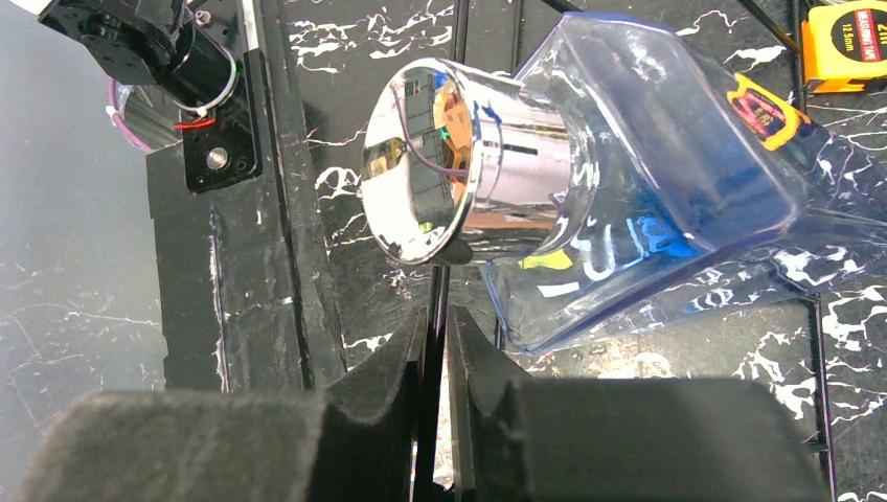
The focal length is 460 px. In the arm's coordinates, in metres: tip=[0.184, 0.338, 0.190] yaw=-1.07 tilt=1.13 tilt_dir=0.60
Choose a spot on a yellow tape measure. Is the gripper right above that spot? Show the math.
Yellow tape measure: pixel (845, 26)
Where the gripper would land: (490, 342)
Gap right in the image ≈ 0.238 m
Gap up in the image ≈ 0.191 m
Image right, in the arm's axes = (cos(yaw), sin(yaw)) = (cos(-1.07), sin(-1.07)) = (0.480, -0.877)
Image up, in the arm's axes = (-sin(yaw), cos(yaw)) = (0.877, 0.480)
Move = gap right × image right + gap up × image up = 0.238 × (0.480, -0.877) + 0.191 × (0.877, 0.480) = (0.282, -0.117) m
Target = tip + move = (0.184, 0.338) + (0.282, -0.117) = (0.466, 0.221) m
Distance to move = √(0.282² + (-0.117)²) = 0.305 m
Lined up (within 0.02 m)? 0.305 ≥ 0.02, so no
